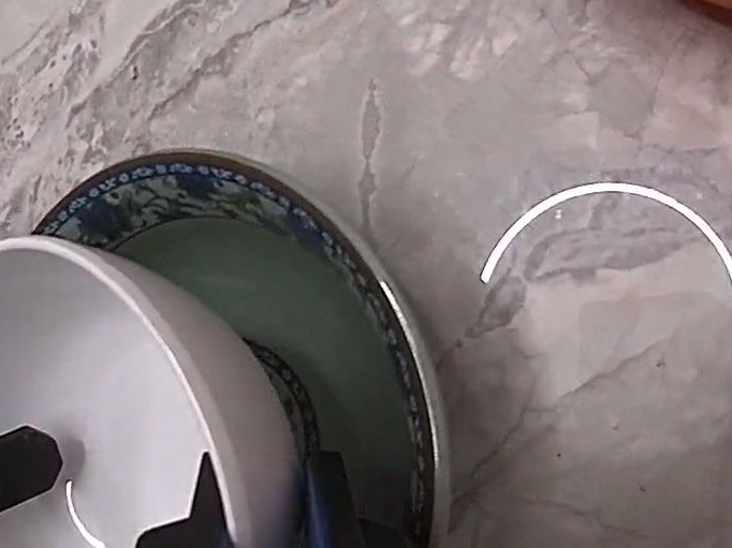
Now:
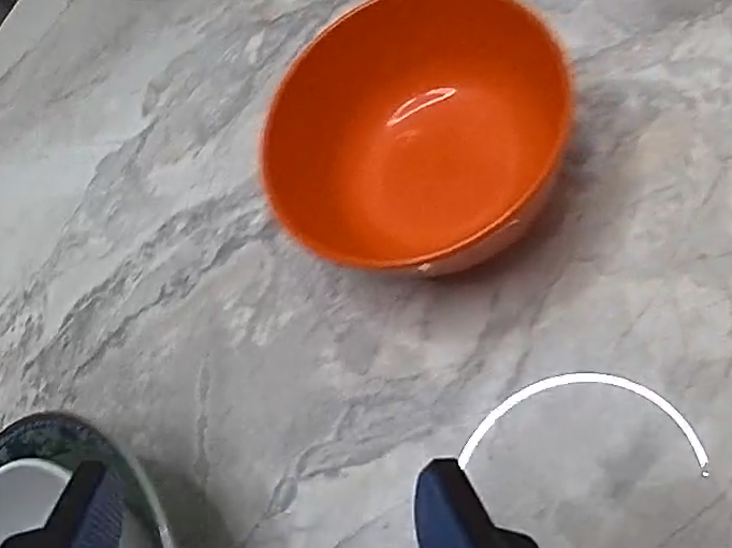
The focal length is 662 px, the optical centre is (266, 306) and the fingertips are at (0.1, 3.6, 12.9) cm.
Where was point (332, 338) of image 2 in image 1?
[581, 79]
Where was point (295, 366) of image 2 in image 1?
[523, 111]
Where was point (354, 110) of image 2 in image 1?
out of view
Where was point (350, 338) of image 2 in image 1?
[609, 83]
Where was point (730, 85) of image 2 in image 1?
out of view
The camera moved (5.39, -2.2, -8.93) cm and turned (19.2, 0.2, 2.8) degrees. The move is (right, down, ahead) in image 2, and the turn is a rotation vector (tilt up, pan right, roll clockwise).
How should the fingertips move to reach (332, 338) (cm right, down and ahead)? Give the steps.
In image 1: (581, 79)
Lens distortion: too large to triangulate
Depth by eye ≈ 25.0 cm
Right of the camera = (x - centre x) × depth / focal length = (332 - 266) × 25.0 / 662 = 2.5 cm
Down from the camera = (y - centre y) × depth / focal length = (338 - 306) × 25.0 / 662 = 1.2 cm
From the fingertips = (right, down, depth) - fingertips = (2.5, 1.2, 25.0) - (0.1, 3.6, 12.9) = (2.4, -2.4, 12.1) cm
Between the fingers? no
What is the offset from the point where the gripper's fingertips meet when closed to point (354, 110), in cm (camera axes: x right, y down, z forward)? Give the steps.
In image 1: out of view, so can't triangulate
Depth by eye ≈ 24.8 cm
Right of the camera ≈ 3.4 cm
Down from the camera ≈ -7.6 cm
From the fingertips = (right, down, depth) - fingertips = (3.4, -7.6, 24.8) - (0.1, 3.6, 12.9) = (3.3, -11.2, 11.9) cm
Between the fingers? no
